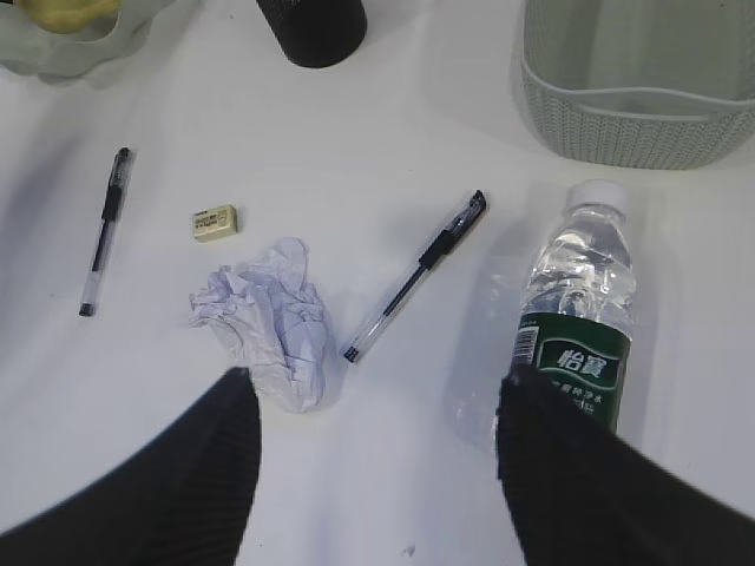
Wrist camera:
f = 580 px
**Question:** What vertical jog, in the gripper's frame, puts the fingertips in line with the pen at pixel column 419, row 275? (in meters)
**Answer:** Down 0.102 meters

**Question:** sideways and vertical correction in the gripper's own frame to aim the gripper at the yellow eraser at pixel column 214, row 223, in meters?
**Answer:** Left 0.119 meters / down 0.087 meters

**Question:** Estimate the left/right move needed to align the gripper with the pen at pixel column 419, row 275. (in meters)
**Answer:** Right 0.036 meters

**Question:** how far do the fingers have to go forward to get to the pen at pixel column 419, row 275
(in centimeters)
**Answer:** 26.0 centimeters

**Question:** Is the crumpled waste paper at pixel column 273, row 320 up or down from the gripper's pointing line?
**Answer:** Down

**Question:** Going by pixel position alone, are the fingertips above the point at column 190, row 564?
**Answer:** Yes

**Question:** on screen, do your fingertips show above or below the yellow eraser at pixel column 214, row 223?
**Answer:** Below

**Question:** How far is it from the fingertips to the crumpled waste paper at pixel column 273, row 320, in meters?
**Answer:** 0.251 meters

